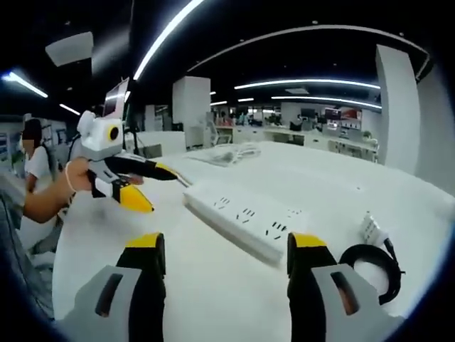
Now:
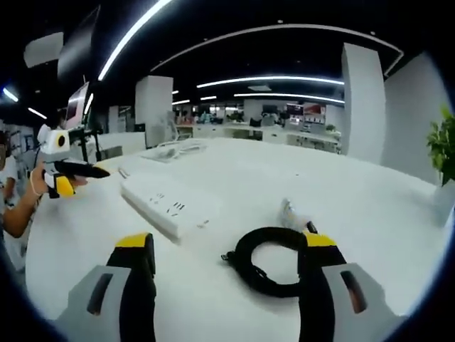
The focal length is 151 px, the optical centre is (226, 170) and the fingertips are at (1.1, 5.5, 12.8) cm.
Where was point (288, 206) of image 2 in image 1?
[373, 224]
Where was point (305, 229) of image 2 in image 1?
[383, 245]
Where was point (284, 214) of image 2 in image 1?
[368, 231]
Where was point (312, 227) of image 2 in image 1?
[389, 244]
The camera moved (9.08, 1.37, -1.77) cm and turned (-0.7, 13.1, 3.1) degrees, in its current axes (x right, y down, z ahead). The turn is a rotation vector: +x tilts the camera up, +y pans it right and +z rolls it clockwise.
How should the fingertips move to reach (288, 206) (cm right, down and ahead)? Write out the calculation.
In image 1: (373, 224)
Lens distortion: too large to triangulate
Depth by eye ~ 17.8 cm
Right of the camera ~ 8.0 cm
Down from the camera ~ 4.6 cm
Offset = (right, down, depth) - fingertips = (8.0, 4.6, 17.8) - (1.1, 5.5, 12.8) = (6.9, -0.9, 5.0) cm
Is that point where the fingertips would close? no
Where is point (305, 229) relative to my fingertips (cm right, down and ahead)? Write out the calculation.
In image 1: (383, 245)
Lens distortion: too large to triangulate
Depth by eye ~ 16.3 cm
Right of the camera ~ 10.1 cm
Down from the camera ~ 7.5 cm
Offset = (right, down, depth) - fingertips = (10.1, 7.5, 16.3) - (1.1, 5.5, 12.8) = (9.0, 2.0, 3.5) cm
Is that point where the fingertips would close? no
